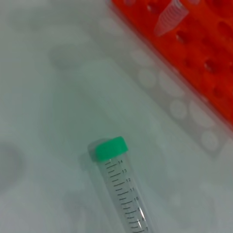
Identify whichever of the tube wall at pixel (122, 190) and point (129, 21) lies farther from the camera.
point (129, 21)
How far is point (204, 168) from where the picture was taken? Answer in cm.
It's 23.7cm away.
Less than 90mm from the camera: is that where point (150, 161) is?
nope
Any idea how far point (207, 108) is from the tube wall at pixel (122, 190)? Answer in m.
It comes to 0.113m.
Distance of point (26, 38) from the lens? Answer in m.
It's roughly 0.208m from the lens.
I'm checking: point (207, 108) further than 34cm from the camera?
nope
